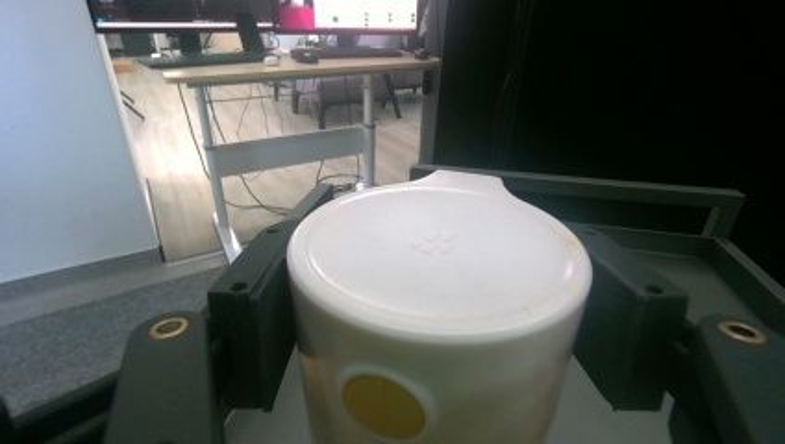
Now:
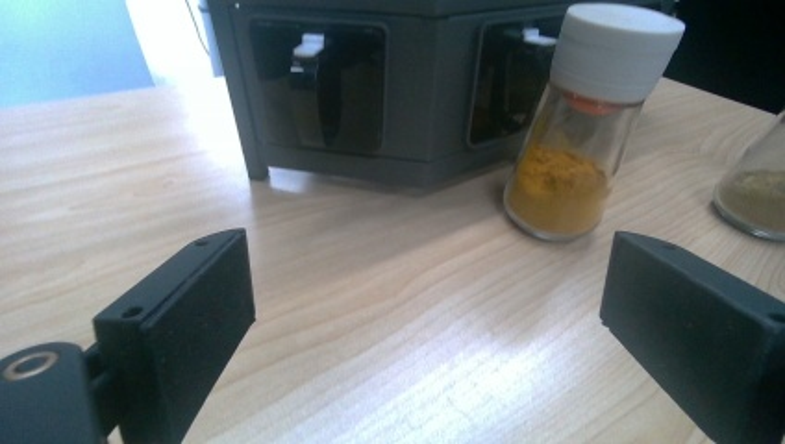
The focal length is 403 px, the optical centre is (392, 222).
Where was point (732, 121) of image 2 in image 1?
out of view
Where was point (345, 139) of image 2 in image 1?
out of view
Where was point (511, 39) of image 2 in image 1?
out of view
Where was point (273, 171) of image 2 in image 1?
out of view
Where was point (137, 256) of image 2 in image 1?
out of view
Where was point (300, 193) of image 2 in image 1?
out of view
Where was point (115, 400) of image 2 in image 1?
on the gripper
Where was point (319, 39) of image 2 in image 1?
out of view
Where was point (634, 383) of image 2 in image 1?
out of view
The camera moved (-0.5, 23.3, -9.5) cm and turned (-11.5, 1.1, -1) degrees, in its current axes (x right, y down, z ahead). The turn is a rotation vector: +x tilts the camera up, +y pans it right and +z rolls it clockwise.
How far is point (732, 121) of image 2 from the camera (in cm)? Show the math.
Same point in image 1: out of view, so can't triangulate
Depth by eye ≈ 45.7 cm
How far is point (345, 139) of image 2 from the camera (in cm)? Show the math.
Same point in image 1: out of view, so can't triangulate
Depth by eye ≈ 26.9 cm
